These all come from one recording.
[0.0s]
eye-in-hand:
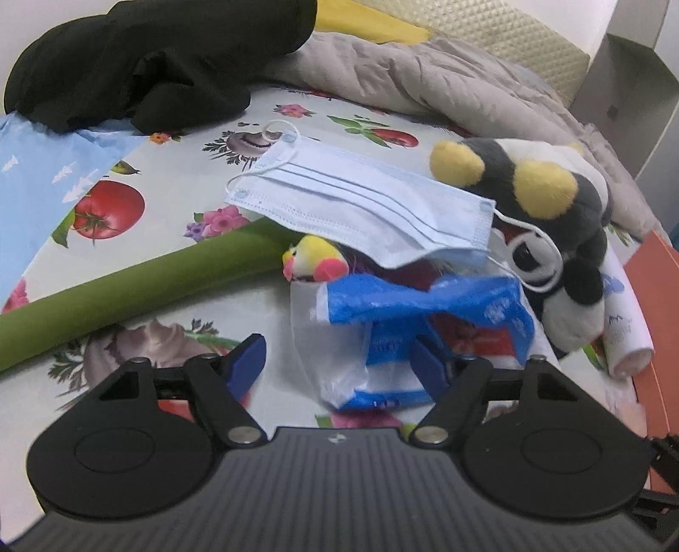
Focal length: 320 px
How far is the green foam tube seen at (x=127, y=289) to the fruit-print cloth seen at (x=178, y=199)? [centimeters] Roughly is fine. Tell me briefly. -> About 12cm apart.
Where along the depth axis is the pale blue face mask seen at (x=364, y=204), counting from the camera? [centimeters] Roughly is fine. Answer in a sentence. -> The pale blue face mask seen at (x=364, y=204) sits about 21cm away.
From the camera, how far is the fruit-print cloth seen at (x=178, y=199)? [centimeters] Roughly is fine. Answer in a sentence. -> That's 24cm.
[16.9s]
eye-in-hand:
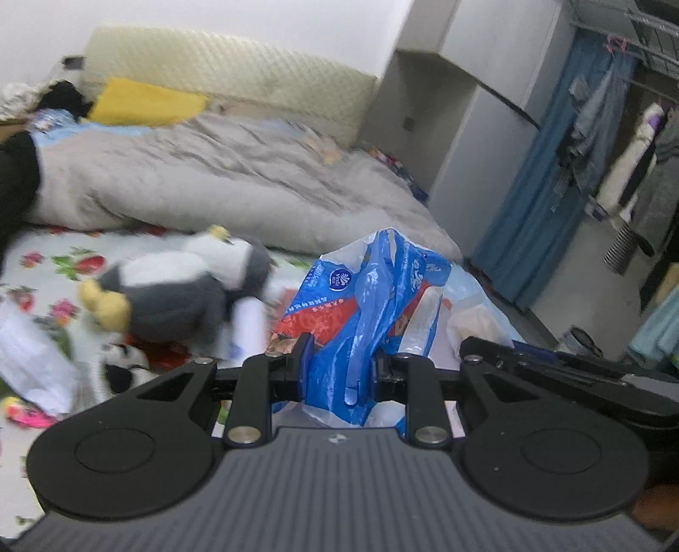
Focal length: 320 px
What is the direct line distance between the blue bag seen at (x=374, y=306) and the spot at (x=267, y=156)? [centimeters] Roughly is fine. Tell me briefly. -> Straight line: 92cm.
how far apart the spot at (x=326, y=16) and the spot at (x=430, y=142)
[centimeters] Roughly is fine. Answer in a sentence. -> I get 108cm.
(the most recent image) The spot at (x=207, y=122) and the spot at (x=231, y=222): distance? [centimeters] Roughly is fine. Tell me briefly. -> Somewhere around 60cm.
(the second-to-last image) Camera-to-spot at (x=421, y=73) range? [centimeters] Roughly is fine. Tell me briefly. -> About 45cm.
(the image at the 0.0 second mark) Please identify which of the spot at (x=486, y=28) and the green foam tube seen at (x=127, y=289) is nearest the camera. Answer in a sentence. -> I'd say the green foam tube seen at (x=127, y=289).
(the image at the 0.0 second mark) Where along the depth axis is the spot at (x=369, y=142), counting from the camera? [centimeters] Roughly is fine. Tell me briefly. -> Around 38cm.
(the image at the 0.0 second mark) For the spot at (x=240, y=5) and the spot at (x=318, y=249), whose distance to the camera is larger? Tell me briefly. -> the spot at (x=240, y=5)
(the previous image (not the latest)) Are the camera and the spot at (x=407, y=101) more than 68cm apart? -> No.
